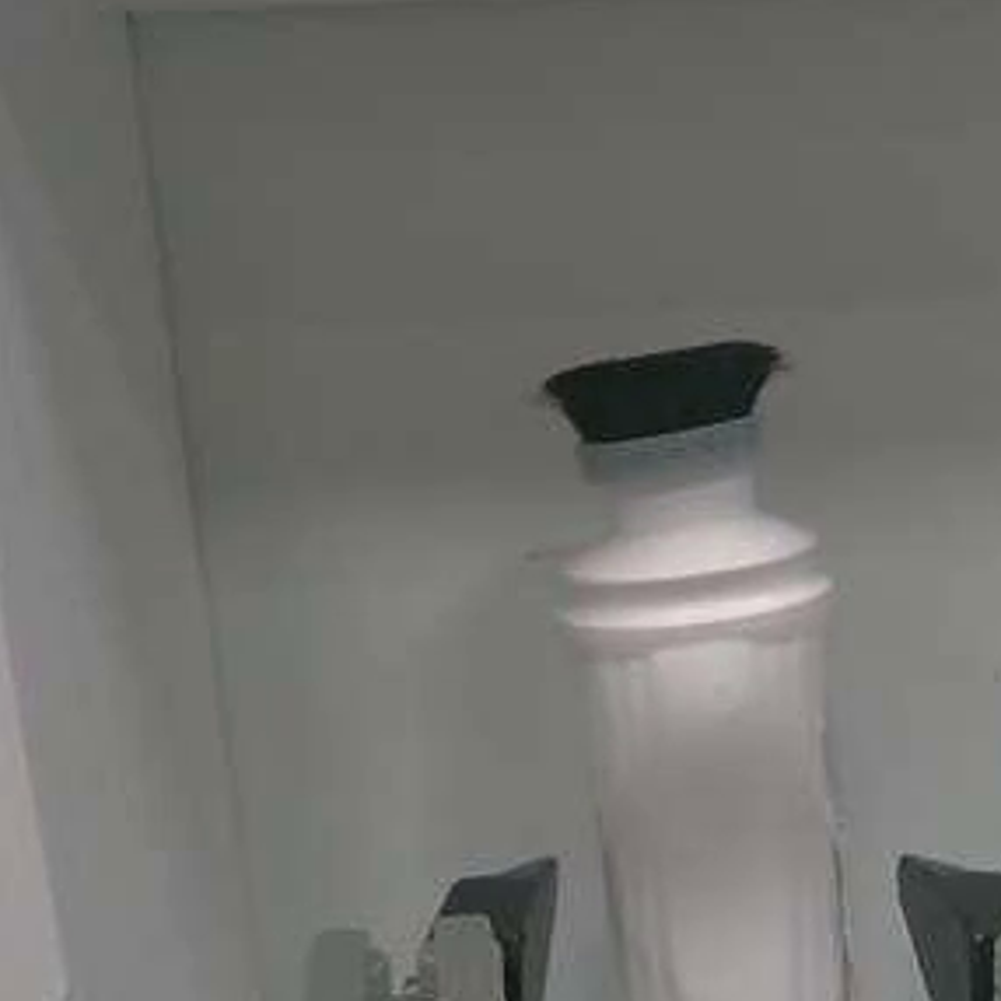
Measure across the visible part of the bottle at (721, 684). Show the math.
True span ≈ 3.2 cm
Edges: (594, 694), (825, 677)
Span in pixels = √((825 − 594)² + (694 − 677)²) = 232 px
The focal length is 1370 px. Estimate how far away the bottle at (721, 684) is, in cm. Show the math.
Depth = focal length × true span / span in pixels = 1370 × 3.2 / 232 = 18.9 cm
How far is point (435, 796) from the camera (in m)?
0.24
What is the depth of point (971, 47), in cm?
22.9
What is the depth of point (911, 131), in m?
0.23
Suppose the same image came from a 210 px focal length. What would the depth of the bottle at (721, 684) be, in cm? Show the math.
Depth = focal length × true span / span in pixels = 210 × 3.2 / 232 = 2.9 cm
